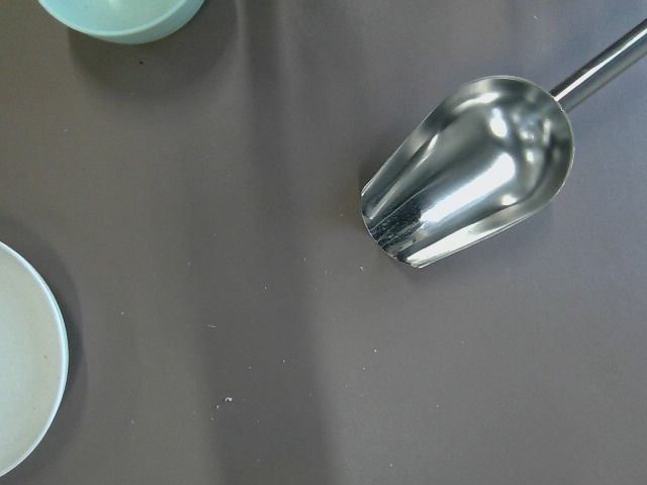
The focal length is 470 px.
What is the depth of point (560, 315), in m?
0.345
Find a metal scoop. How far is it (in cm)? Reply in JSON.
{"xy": [469, 166], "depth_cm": 32.2}
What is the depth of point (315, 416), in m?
0.357
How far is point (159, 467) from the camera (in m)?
0.366
